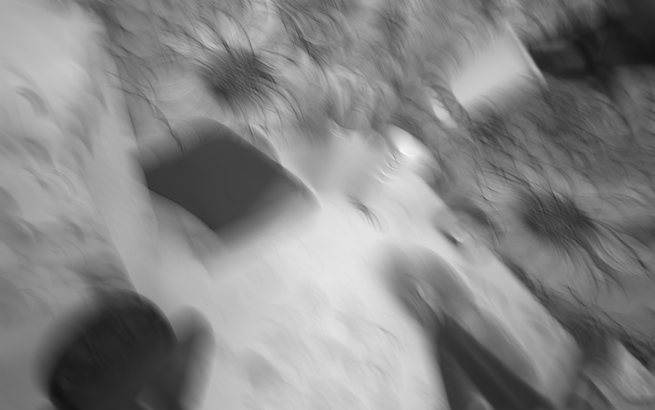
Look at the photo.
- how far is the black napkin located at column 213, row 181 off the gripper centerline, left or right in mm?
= left by 174
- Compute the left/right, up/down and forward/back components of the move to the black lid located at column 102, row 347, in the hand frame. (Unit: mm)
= left by 196; down by 117; forward by 65
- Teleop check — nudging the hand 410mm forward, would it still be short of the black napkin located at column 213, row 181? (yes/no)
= no
